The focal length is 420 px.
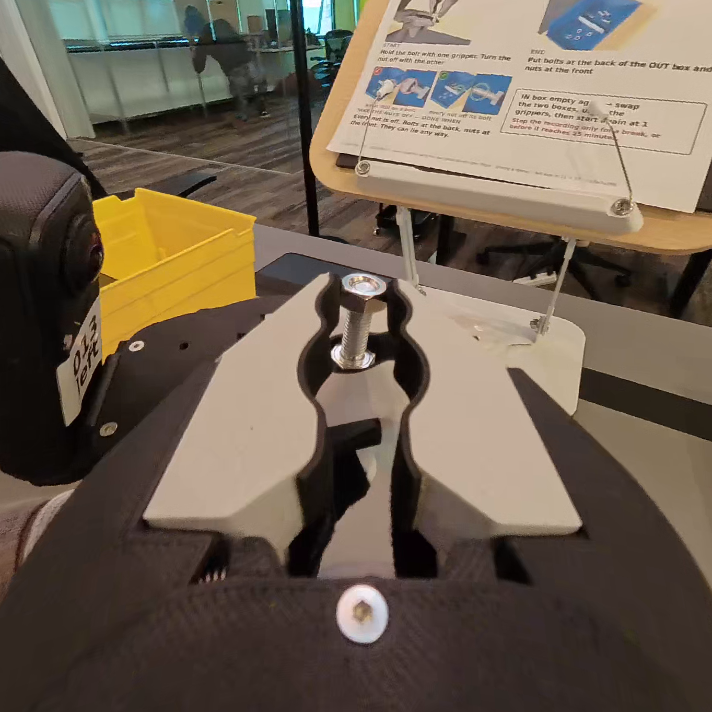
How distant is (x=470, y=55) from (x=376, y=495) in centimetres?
36.1

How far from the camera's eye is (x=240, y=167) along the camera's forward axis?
3480mm

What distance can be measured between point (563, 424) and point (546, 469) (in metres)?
0.013

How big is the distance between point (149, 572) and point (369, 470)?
0.115 meters

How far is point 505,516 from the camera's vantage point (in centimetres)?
6.6

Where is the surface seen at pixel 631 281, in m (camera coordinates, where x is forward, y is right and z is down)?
(1.932, 1.289, -0.356)

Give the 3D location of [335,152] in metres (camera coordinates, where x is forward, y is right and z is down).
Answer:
(0.369, -0.019, -0.186)

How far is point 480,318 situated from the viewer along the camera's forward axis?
45.6 cm

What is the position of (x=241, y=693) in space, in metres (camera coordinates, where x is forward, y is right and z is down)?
(0.046, -0.012, 0.034)

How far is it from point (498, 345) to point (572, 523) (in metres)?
0.378

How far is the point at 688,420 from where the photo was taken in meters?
0.355

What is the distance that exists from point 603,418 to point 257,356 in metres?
0.353

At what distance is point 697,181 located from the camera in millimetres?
261

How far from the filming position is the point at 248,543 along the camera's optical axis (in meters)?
0.063

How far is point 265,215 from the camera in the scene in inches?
104.35

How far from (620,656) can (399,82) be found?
16.27 inches

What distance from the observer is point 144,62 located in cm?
462.6

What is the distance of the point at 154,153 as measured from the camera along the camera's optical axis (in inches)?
152.65
